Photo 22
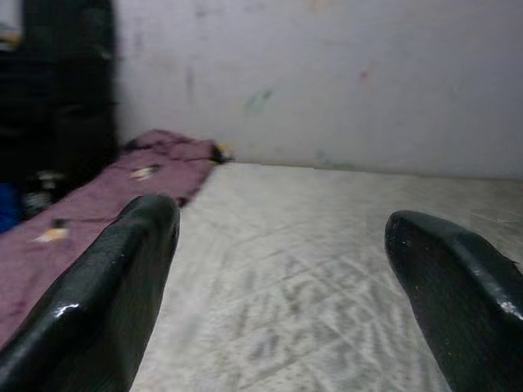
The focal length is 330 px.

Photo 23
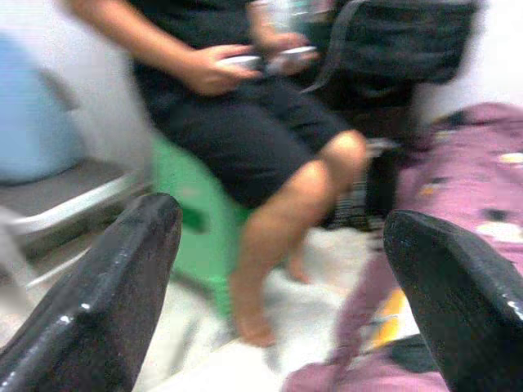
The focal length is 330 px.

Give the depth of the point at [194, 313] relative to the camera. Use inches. 40.6
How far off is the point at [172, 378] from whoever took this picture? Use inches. 33.8
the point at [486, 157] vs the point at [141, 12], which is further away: point at [486, 157]
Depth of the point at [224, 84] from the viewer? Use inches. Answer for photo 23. 27.6
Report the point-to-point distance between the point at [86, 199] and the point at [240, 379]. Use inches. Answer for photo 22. 32.0
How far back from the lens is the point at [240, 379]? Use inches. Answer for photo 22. 21.1
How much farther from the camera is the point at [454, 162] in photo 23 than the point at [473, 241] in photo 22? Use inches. 34.0
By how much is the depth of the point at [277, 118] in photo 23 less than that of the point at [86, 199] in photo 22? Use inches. 8.9
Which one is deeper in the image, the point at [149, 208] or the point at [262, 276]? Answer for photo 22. point at [262, 276]
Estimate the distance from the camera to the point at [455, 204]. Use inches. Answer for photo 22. 43.5
